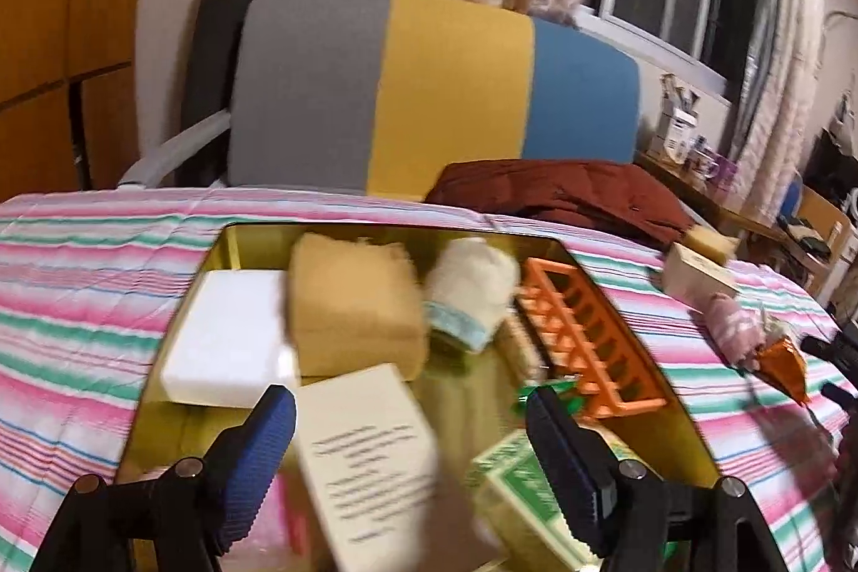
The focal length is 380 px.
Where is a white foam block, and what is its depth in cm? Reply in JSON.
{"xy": [224, 339], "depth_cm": 17.9}
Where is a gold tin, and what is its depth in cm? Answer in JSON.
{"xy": [677, 421], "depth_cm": 16.2}
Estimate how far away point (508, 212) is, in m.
0.51
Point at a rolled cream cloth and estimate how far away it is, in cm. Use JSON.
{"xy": [471, 289], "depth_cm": 23.4}
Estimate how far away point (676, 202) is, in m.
0.50
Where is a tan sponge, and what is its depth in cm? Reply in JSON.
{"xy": [352, 308], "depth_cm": 19.5}
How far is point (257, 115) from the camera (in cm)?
82.5
